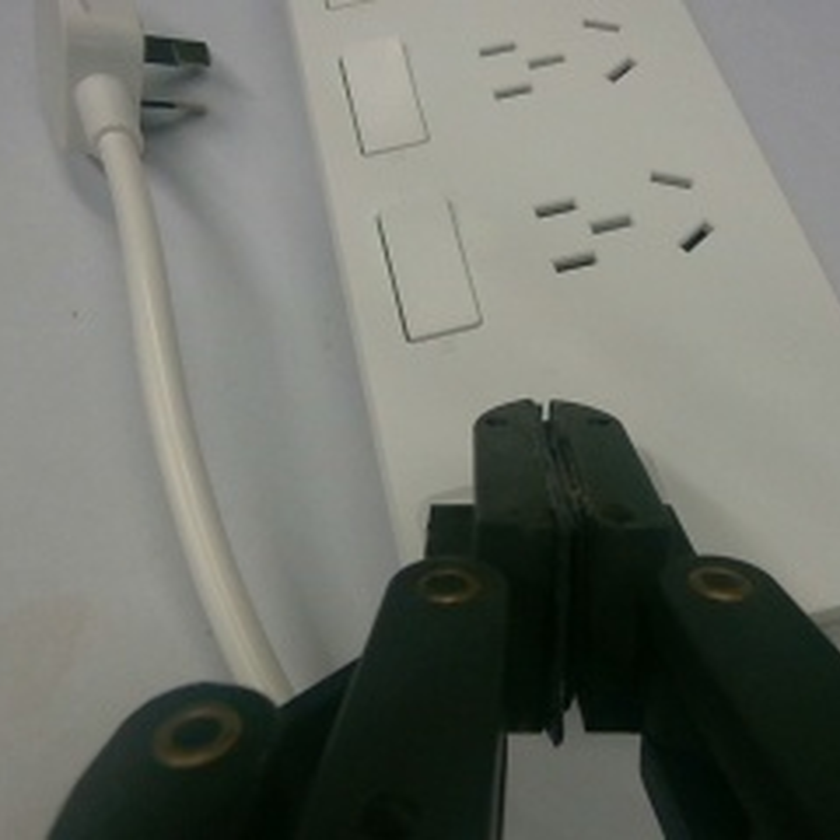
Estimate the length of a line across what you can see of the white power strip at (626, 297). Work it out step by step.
Physical span ≈ 8.3 cm
Endpoints: (361, 353), (814, 258)
Apparent span = √((814 - 361)² + (353 - 258)²) = 463 px
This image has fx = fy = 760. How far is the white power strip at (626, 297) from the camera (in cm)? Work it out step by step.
Distance from the camera = focal length × physical span / apparent span = 760 × 8.3 / 463 = 13.6 cm
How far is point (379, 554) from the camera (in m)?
0.143
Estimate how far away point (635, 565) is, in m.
0.075
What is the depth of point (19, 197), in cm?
18.4
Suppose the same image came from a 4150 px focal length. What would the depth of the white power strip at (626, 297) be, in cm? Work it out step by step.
Distance from the camera = focal length × physical span / apparent span = 4150 × 8.3 / 463 = 74.4 cm
